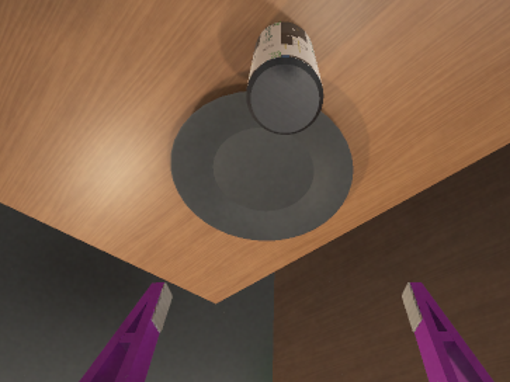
the can separation from fingertips (millimeters):
185
nearest to gripper (point column 256, row 69 | the plate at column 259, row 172):
point column 256, row 69
measured depth of point column 468, row 48 (millimeters):
338
sideways alignment to point column 468, row 48 (millimeters):
right by 204
